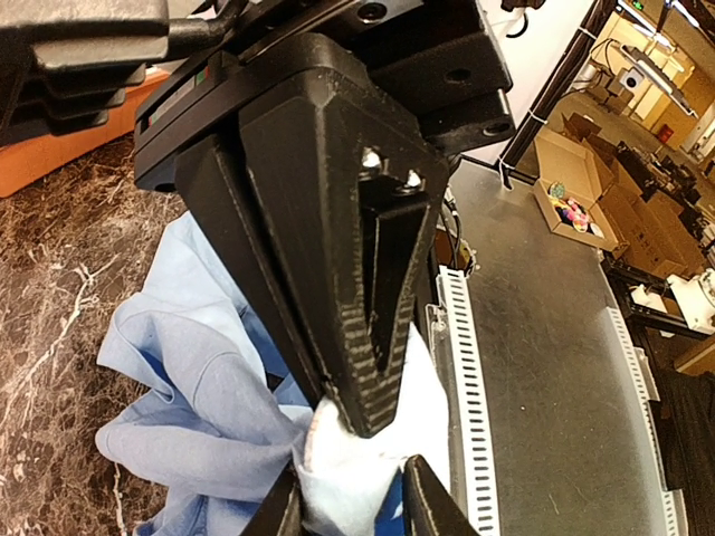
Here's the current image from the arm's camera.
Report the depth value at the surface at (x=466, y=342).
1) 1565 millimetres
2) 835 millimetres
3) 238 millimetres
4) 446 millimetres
4
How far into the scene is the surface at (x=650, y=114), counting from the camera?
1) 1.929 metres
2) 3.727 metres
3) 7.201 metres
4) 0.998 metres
2
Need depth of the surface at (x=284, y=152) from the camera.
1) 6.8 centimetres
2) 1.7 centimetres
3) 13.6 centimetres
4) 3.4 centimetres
1
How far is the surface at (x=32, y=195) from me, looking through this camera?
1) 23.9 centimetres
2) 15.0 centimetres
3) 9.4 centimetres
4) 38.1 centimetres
4
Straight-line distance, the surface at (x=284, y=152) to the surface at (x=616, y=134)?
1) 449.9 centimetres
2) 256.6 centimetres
1
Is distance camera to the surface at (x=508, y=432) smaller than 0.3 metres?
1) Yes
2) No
2
